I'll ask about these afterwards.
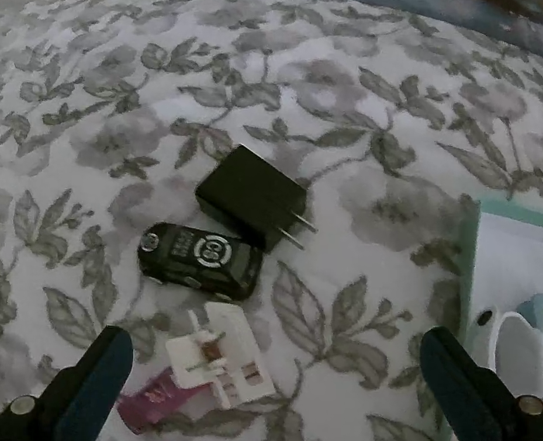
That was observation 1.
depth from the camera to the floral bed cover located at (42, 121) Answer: Approximately 27.6 cm.
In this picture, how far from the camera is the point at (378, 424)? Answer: Depth: 15.9 cm.
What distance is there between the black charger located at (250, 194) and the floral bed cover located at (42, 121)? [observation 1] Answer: Roughly 23.1 cm.
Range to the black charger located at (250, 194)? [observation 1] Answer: Roughly 19.6 cm from the viewpoint.
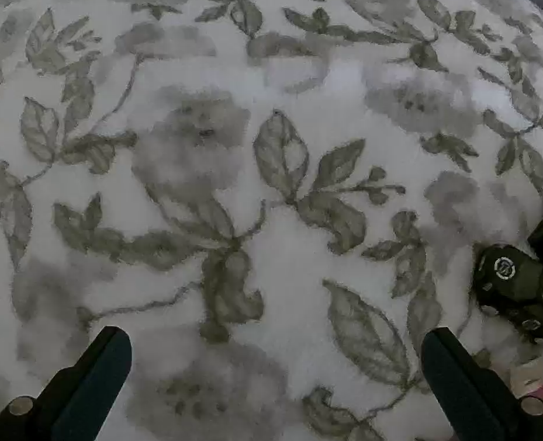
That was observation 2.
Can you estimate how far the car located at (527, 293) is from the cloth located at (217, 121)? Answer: Roughly 17.5 cm.
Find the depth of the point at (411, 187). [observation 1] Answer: The point at (411, 187) sits about 22.0 cm away.
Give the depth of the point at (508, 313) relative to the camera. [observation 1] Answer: It's about 14.8 cm away.
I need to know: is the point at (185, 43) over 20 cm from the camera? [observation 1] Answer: Yes
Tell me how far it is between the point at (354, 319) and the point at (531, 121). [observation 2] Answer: approx 18.4 cm
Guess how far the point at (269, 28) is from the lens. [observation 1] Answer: Roughly 31.2 cm from the viewpoint.
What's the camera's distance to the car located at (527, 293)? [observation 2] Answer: 13.5 cm, roughly.
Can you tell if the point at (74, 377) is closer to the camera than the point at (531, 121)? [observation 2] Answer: Yes
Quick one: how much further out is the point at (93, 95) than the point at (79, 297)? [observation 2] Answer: 3.5 cm, approximately.
